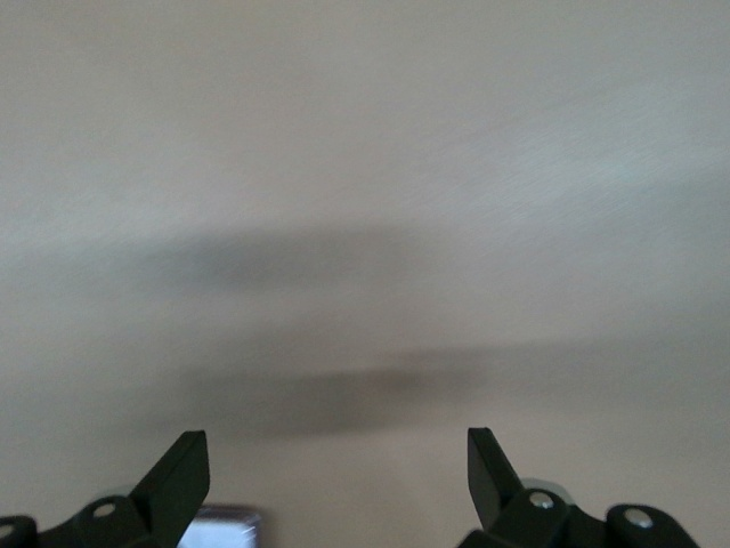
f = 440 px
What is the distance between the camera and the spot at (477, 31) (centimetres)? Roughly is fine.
approx. 21 centimetres
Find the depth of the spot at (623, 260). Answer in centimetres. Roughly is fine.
approx. 22 centimetres
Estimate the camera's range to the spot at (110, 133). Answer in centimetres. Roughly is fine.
approx. 24 centimetres
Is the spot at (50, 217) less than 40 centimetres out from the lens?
yes
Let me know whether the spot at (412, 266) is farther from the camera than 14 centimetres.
yes
